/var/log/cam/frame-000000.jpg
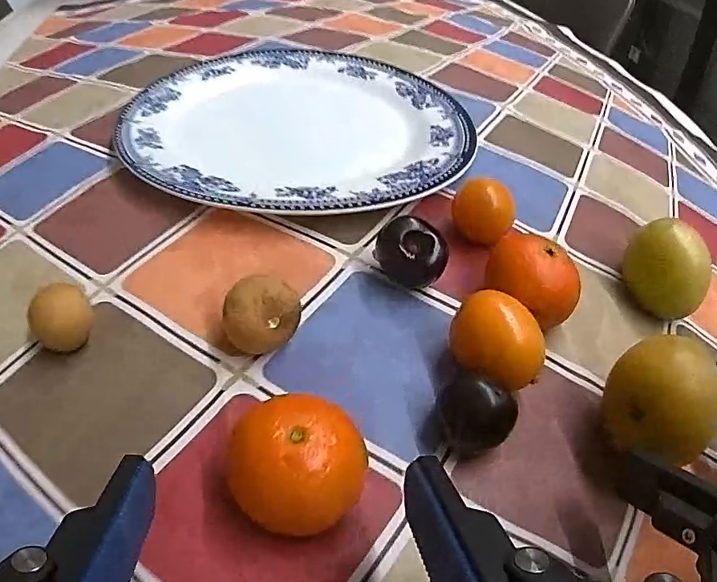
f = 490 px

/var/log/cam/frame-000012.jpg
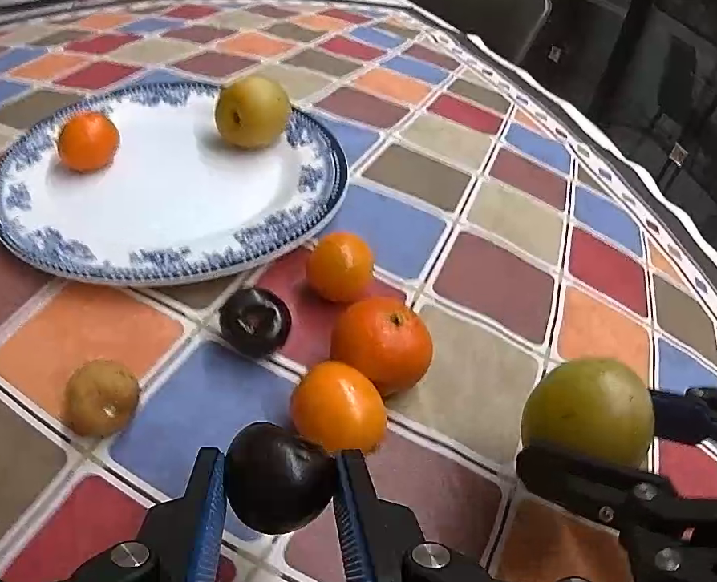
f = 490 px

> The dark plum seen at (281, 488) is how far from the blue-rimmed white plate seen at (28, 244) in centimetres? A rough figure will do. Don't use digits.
nineteen centimetres
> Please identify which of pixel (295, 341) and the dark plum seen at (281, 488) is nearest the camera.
the dark plum seen at (281, 488)
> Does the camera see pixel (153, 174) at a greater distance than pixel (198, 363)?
yes
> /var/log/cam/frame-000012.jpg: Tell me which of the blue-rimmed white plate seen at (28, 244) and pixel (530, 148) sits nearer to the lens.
the blue-rimmed white plate seen at (28, 244)
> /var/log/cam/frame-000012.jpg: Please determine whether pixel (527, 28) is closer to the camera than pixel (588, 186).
no
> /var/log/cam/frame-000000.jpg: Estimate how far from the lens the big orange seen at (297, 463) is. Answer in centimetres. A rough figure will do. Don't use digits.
twelve centimetres
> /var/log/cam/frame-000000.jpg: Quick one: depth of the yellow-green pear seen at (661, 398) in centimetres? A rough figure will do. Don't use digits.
fourteen centimetres
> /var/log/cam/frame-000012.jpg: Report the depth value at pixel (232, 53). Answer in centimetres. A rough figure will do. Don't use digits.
forty-four centimetres
